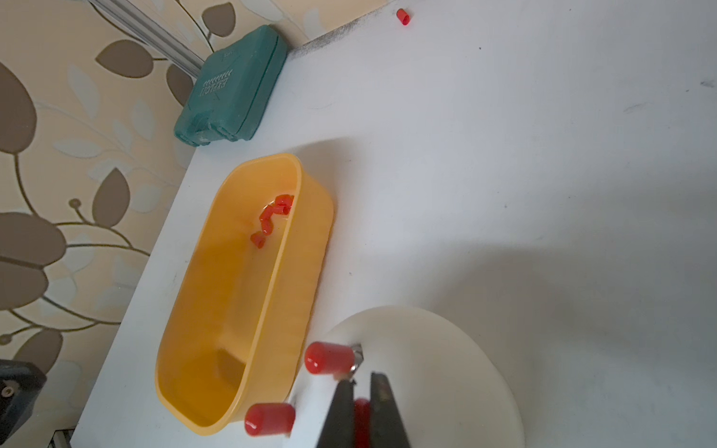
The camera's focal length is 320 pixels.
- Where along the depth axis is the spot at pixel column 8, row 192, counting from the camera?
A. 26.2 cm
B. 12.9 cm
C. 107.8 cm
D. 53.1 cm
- D
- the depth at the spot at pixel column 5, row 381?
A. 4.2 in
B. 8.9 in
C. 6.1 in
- B
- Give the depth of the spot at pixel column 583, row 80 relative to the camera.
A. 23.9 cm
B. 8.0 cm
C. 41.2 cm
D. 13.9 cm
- A
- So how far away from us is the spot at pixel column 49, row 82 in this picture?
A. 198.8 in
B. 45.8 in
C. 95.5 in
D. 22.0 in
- D
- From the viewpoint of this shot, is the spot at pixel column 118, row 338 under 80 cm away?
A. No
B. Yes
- B
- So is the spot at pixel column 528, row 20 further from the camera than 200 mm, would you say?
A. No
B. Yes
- B
